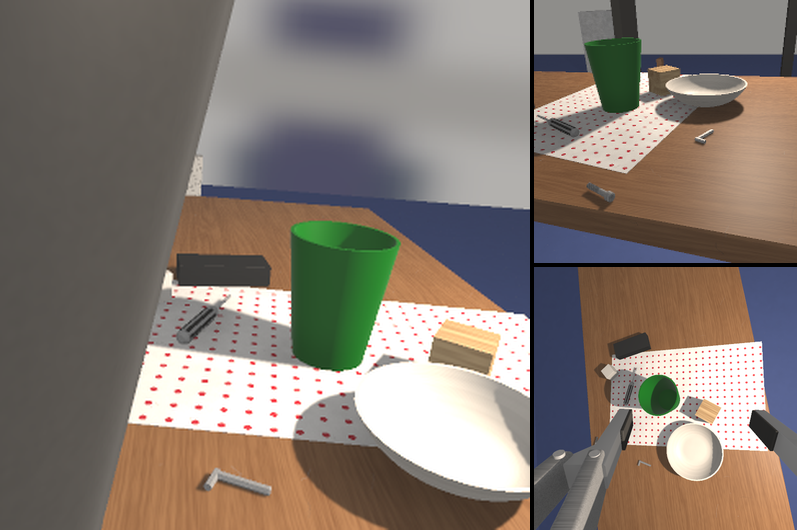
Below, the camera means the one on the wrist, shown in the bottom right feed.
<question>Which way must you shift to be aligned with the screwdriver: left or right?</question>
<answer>Left</answer>
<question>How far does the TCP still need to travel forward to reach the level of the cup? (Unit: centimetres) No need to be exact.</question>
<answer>34 centimetres</answer>
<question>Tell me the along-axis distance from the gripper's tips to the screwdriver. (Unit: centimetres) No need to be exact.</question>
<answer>36 centimetres</answer>
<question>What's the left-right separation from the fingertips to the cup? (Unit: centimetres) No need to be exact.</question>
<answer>Left: 4 centimetres</answer>
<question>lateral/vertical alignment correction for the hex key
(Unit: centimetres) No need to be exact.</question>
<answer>Left: 8 centimetres, down: 28 centimetres</answer>
